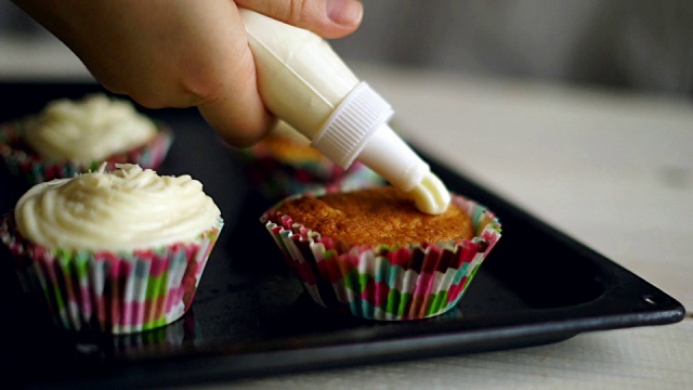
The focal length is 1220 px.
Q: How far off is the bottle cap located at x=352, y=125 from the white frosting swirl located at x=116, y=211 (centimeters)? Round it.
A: About 8 centimeters, straight-line.
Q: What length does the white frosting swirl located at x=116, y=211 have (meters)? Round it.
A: That's around 0.06 meters.
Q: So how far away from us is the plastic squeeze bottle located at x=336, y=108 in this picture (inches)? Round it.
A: Its depth is about 15 inches.
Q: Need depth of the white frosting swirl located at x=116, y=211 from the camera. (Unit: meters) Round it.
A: Roughly 0.34 meters.
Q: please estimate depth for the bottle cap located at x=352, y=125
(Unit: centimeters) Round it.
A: The camera is 37 centimeters from the bottle cap located at x=352, y=125.
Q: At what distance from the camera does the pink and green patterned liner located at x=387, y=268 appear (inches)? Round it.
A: Depth: 14 inches.
